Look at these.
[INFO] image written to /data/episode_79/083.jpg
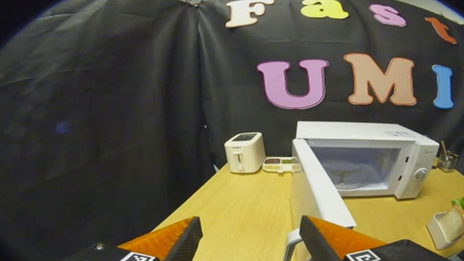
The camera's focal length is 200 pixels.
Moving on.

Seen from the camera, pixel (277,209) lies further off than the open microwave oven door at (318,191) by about 29 cm.
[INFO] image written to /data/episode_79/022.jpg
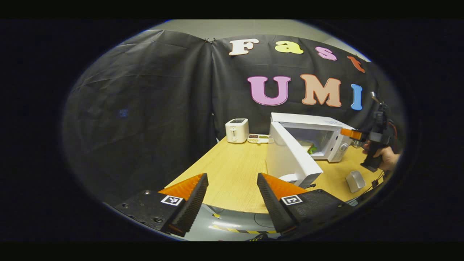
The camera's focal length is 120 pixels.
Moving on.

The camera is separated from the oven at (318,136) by 53 cm.
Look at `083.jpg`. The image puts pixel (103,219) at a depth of 51 cm.
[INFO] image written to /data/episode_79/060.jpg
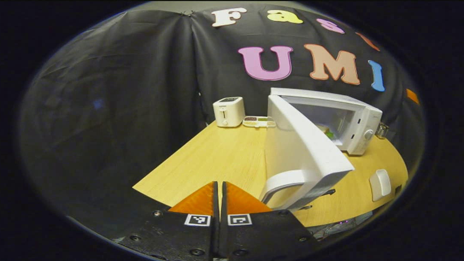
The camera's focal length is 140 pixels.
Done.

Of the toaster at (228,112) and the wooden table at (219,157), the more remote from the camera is the toaster.
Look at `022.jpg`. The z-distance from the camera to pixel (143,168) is 47 cm.
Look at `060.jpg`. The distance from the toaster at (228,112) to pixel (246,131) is 14 cm.
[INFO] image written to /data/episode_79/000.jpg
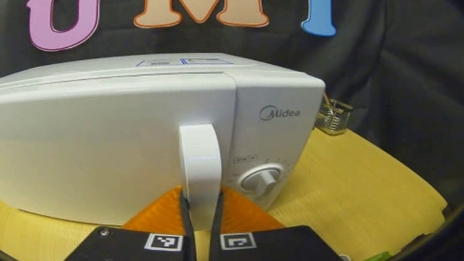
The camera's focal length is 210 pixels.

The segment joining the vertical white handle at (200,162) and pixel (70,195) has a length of 16 cm.
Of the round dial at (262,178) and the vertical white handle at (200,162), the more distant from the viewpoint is the round dial.
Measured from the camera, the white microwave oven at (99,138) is 12 cm away.
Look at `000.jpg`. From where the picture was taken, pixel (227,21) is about 46 cm away.
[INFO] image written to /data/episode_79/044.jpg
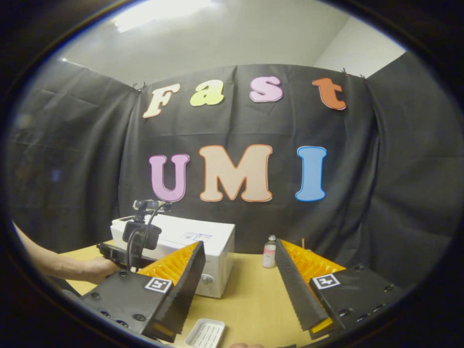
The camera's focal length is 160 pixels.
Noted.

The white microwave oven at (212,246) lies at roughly 38 cm from the camera.
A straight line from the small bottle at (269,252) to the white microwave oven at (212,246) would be 32 cm long.
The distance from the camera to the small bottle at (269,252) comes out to 56 cm.
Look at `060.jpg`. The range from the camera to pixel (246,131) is 66 cm.
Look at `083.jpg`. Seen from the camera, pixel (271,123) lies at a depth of 90 cm.
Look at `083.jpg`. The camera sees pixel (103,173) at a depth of 54 cm.
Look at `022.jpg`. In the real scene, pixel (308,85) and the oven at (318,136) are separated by 43 cm, point to point.
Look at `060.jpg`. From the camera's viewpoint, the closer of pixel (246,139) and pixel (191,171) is pixel (191,171).
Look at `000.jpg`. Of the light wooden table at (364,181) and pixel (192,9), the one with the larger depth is pixel (192,9).
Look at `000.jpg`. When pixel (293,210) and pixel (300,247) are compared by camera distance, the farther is pixel (293,210).
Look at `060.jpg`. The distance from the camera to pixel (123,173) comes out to 48 cm.
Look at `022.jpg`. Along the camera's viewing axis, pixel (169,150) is 63 cm out.
